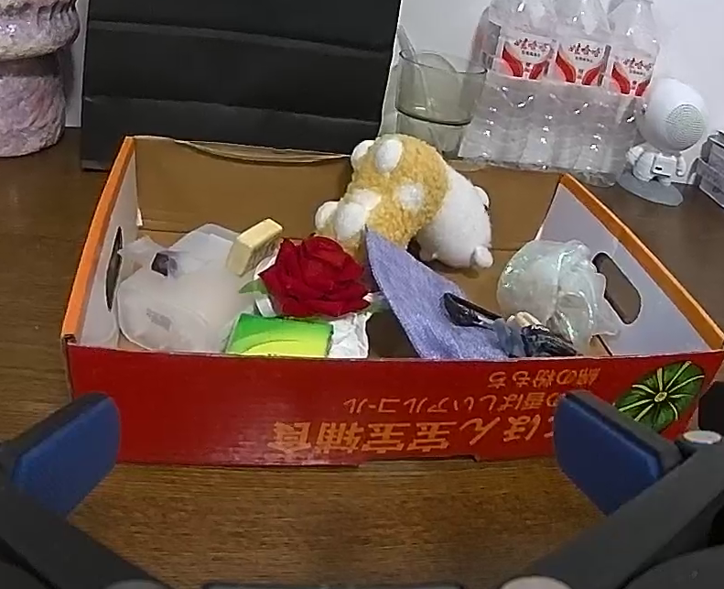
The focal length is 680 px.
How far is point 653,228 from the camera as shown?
65.3 centimetres

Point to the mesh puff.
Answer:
(553, 286)

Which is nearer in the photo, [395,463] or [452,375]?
[452,375]

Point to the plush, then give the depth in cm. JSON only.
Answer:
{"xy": [416, 203], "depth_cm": 43.7}

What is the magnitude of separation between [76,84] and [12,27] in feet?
0.424

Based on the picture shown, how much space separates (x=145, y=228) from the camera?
0.477m

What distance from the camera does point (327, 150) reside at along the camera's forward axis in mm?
584

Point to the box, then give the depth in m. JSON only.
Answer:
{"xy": [388, 414], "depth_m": 0.305}

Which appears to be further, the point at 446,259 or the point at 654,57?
the point at 654,57

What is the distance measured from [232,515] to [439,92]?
0.478m

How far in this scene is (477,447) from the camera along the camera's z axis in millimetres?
332

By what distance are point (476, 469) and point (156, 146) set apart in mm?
295

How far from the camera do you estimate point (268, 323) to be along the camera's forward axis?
348mm

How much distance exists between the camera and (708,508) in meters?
0.079

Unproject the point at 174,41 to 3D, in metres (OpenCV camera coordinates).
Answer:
(-0.152, -0.203, 0.513)

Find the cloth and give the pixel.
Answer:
(425, 304)

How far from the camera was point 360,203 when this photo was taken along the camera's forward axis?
0.429 metres

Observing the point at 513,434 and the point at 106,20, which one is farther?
the point at 106,20

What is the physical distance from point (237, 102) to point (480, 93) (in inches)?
9.57

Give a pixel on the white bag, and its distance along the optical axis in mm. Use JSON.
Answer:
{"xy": [182, 295], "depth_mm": 355}

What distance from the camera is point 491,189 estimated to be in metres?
0.513

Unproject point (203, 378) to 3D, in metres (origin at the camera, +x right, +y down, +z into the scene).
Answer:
(-0.064, 0.035, 0.273)
